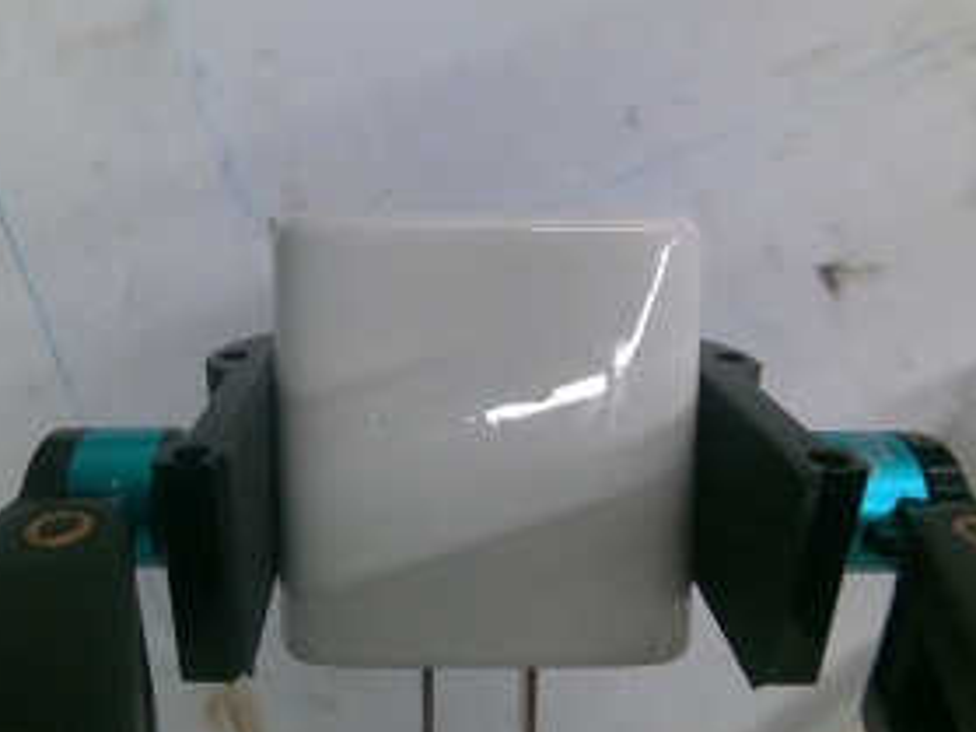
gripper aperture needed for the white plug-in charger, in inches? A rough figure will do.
2

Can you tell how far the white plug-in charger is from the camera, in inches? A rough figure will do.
4

